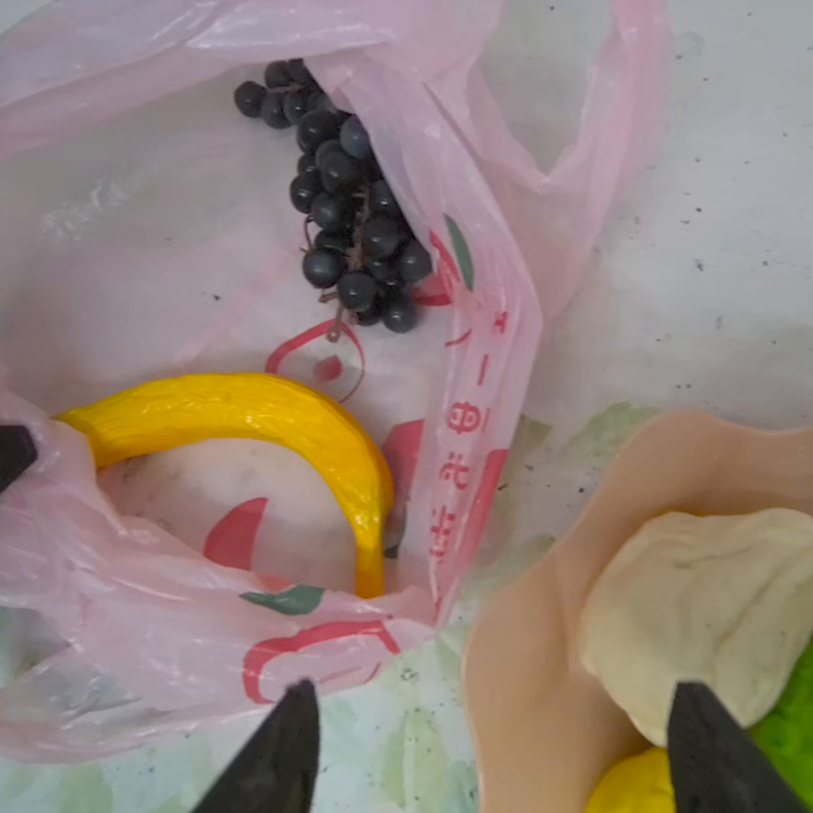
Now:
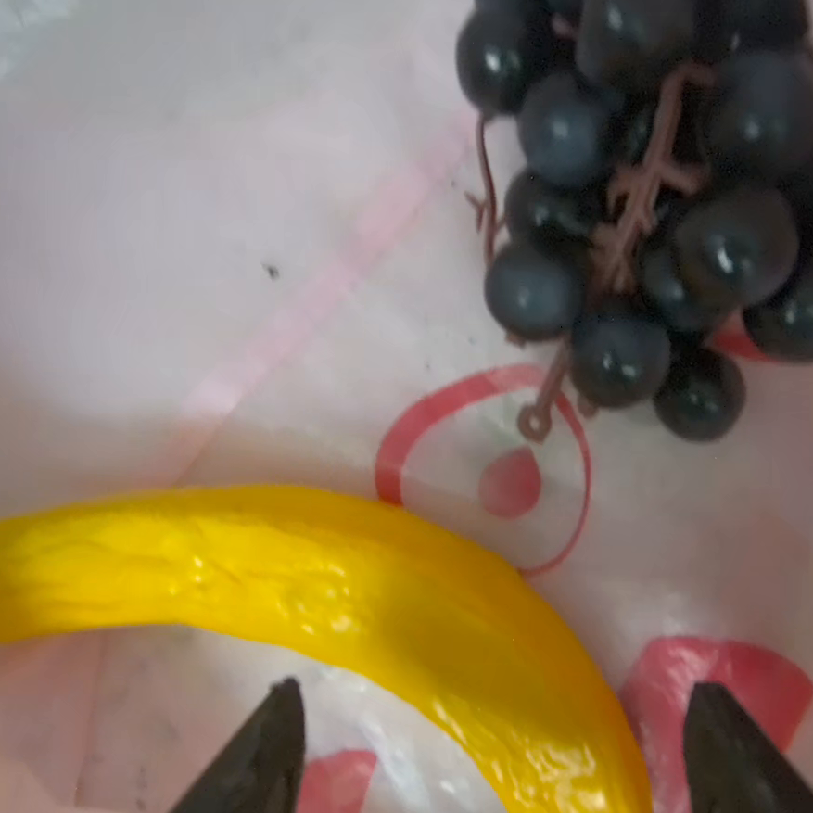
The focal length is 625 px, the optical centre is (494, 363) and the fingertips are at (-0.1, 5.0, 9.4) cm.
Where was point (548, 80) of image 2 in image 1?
[318, 196]
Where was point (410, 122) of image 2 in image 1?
[278, 231]
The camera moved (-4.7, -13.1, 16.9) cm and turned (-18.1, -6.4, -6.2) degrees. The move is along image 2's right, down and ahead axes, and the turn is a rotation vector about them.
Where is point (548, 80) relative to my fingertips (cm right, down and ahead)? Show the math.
Same point in image 1: (318, 196)
Lens distortion: small
Corrected for the turn = (318, 196) rotated by (18.1, 6.4, 6.2) degrees = (404, -54)
Disparity in x = 404 − 548 = -144 px
Pixels from centre = 404 − 494 = -90 px
Depth = (focal length × move right − pixels from centre × move ahead) ÷ disparity = (625 × (-4.7) − (-90) × 16.9) ÷ (-144) = (-2937.5 − (-1521)) ÷ (-144) = -1416.5 ÷ (-144) = 9.8 cm
Right of the camera ≈ 0.8 cm
Down from the camera ≈ -4.2 cm
Offset = (right, down, depth) − fingertips = (0.8, -4.2, 9.8) − (-0.1, 5.0, 9.4) = (0.9, -9.2, 0.4) cm
Would closing now pinch that exact spot? no
